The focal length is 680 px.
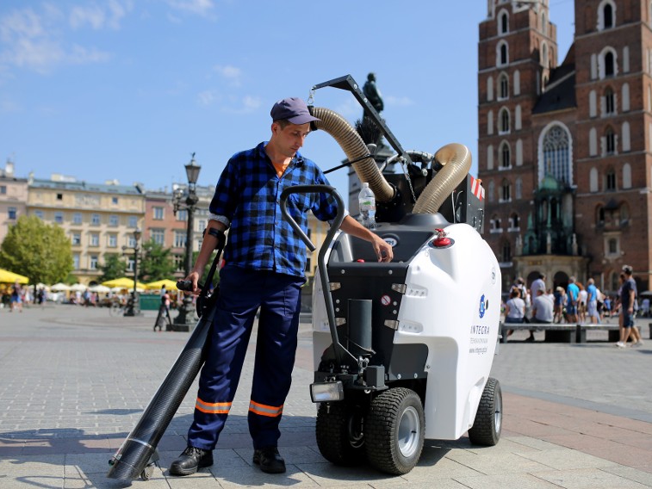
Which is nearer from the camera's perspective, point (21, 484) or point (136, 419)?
point (21, 484)

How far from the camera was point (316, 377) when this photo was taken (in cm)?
343

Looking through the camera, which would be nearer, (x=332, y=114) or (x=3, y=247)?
(x=332, y=114)

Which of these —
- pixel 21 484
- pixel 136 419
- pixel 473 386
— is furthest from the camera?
pixel 136 419

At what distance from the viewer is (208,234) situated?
364 centimetres

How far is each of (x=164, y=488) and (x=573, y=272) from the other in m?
56.9

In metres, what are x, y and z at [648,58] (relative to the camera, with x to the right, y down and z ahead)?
(26.18, -15.16, 55.19)

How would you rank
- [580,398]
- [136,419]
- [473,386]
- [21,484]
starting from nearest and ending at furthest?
1. [21,484]
2. [473,386]
3. [136,419]
4. [580,398]

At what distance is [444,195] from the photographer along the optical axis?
4.17 m

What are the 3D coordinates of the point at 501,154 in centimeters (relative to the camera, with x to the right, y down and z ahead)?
(1599, -819, 6203)

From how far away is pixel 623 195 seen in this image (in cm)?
5467

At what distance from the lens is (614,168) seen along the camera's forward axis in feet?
182

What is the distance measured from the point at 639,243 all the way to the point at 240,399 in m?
53.7

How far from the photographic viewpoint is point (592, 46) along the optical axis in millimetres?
56697

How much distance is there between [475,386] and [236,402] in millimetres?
2635

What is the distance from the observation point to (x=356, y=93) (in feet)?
13.7

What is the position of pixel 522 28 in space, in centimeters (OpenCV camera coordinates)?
(1794, -1971, 6224)

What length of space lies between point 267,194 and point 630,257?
55.7 m

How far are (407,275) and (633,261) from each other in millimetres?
55333

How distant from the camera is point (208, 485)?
3088mm

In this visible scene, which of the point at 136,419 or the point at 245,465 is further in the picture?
the point at 136,419

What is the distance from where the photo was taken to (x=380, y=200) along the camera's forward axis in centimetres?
434

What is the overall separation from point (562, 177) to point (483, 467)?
59.0 metres
